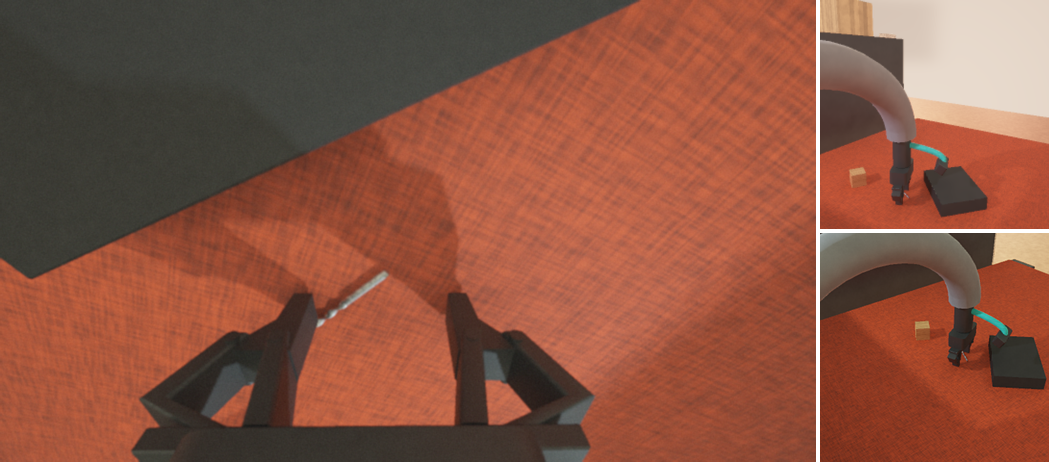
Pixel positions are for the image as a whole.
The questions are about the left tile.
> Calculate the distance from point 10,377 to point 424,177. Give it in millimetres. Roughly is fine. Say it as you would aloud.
two hundred forty-five millimetres
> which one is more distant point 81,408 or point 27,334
point 81,408
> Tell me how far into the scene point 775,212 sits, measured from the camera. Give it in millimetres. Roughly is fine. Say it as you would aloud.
one hundred seven millimetres
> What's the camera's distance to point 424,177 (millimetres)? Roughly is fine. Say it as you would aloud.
one hundred one millimetres
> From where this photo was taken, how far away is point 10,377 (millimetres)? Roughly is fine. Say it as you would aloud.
one hundred fifty-eight millimetres
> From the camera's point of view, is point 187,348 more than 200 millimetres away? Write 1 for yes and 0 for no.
0
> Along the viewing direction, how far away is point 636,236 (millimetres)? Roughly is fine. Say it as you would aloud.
one hundred twelve millimetres
